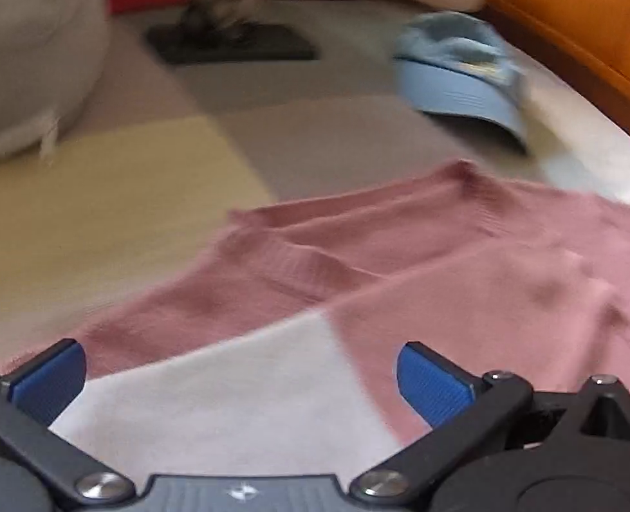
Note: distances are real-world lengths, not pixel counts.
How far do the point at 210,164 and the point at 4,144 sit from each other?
0.422 ft

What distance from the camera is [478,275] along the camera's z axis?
27.1 centimetres

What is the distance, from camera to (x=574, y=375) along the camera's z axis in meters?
0.24

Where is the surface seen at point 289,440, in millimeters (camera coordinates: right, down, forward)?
(-8, 71, 174)

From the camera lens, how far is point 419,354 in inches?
5.16

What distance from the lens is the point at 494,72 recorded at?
1.569 ft

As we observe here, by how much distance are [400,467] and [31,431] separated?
6.2 cm

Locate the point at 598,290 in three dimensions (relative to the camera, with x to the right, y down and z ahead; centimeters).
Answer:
(20.4, 2.6, 29.8)

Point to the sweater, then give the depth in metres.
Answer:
(472, 262), 0.276 metres

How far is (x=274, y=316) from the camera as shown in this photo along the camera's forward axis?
0.22 meters

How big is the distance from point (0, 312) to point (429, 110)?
38.6cm

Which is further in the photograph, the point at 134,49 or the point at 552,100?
the point at 552,100

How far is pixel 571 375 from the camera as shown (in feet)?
0.80

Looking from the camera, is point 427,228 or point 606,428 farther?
point 427,228

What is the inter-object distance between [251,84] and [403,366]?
0.31 metres

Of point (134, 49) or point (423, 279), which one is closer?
point (423, 279)

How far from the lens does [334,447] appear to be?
178mm

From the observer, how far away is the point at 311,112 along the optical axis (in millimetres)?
372
